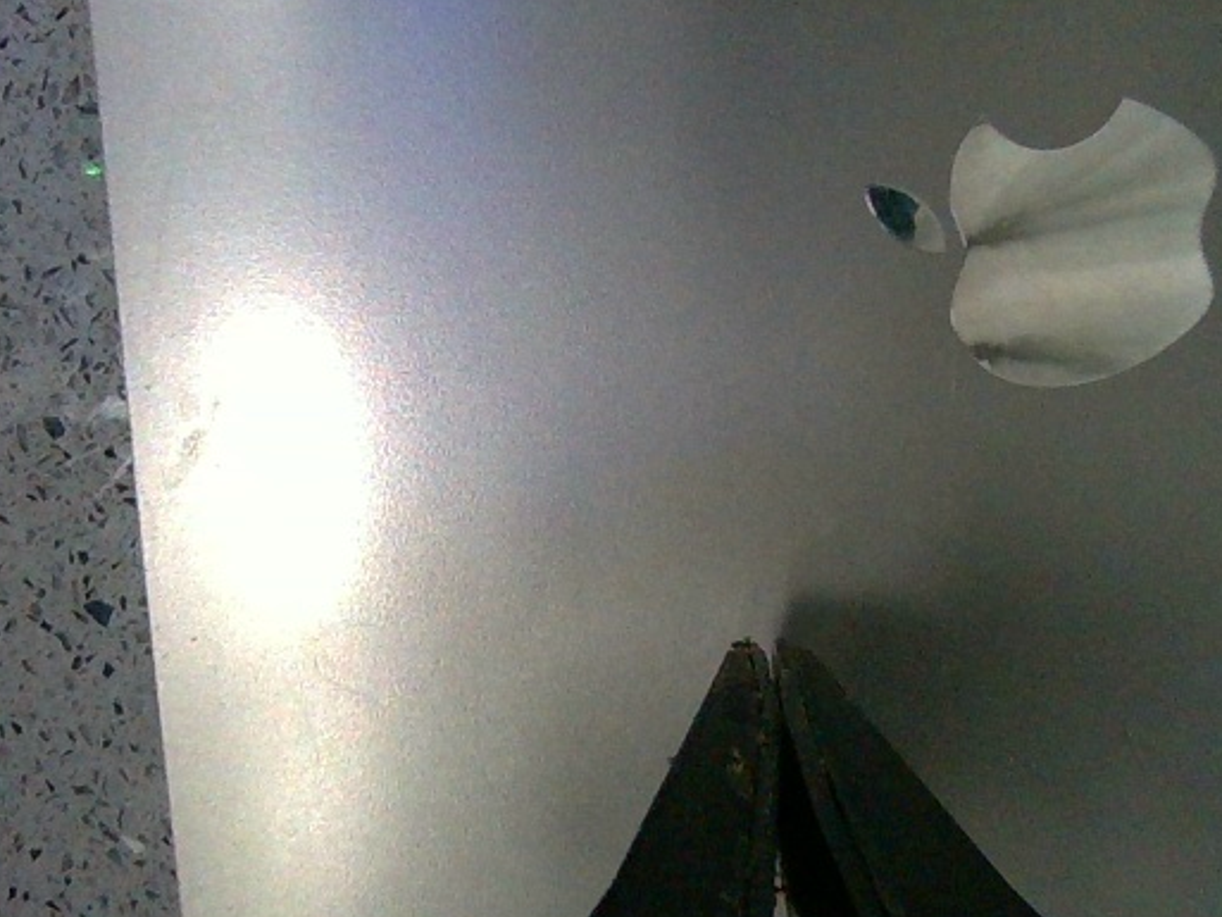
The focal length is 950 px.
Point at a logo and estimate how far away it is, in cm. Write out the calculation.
Location: (1087, 241)
Edges: (1081, 142), (1086, 383)
Span in pixels = sqrt((1086 - 1081)^2 + (383 - 142)^2) = 241 px
Physical span ≈ 2.7 cm
Depth = focal length * physical span / span in pixels = 950 * 2.7 / 241 = 10.6 cm
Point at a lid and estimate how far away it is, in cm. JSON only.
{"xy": [525, 356], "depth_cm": 10.6}
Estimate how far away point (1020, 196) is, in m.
0.104
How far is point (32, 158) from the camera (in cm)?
11.2
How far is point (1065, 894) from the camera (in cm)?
11.3
